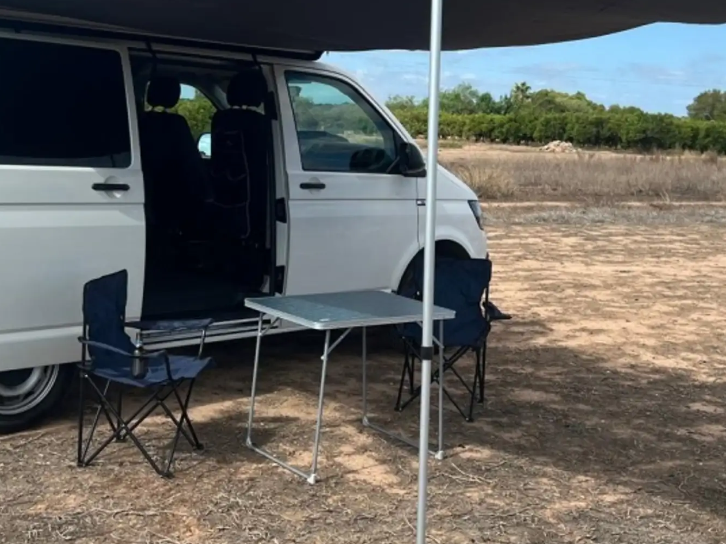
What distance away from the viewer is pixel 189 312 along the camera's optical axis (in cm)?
551

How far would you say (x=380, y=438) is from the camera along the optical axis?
512 centimetres

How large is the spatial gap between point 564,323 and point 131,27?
15.4ft

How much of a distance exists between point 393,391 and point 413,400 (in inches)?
9.5

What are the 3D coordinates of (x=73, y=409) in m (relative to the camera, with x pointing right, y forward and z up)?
(-1.54, 5.21, -0.73)

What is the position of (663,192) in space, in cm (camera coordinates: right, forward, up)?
(673, 2278, 181)

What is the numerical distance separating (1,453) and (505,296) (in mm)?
5833

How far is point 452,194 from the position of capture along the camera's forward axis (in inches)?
261

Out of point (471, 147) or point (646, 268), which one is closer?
point (646, 268)

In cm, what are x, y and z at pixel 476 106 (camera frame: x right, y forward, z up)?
(642, 5666, 949)

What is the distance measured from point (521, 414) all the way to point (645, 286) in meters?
5.30

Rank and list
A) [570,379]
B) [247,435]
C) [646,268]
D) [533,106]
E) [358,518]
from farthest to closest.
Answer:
[533,106]
[646,268]
[570,379]
[247,435]
[358,518]

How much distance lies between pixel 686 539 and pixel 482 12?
2.51 metres

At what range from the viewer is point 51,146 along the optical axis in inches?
184

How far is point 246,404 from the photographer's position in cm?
554

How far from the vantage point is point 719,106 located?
57.8 metres

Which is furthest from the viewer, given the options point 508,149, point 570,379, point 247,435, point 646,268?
point 508,149

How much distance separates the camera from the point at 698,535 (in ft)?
13.6

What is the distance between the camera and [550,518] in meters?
4.20

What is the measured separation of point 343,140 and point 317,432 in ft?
7.63

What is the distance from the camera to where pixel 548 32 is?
5.41m

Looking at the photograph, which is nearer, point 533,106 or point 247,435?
point 247,435

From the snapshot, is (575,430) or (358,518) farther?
(575,430)
